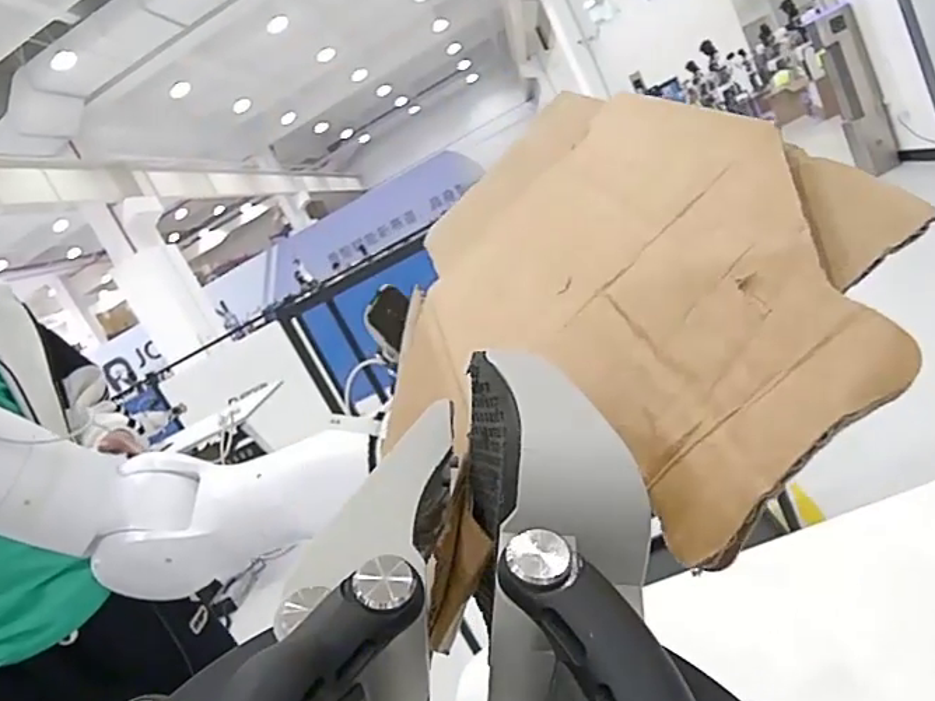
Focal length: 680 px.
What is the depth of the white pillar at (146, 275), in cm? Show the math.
Real size ≈ 54.9 cm
Edge pixels: (119, 289), (184, 258)
Size in pixels = sqrt((184 - 119)^2 + (289 - 258)^2) = 72 px
Distance from the camera = focal length * real size / size in pixels = 680 * 54.9 / 72 = 518.5 cm
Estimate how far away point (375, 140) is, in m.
5.842
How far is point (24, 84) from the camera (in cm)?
450.8
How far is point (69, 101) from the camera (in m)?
4.883
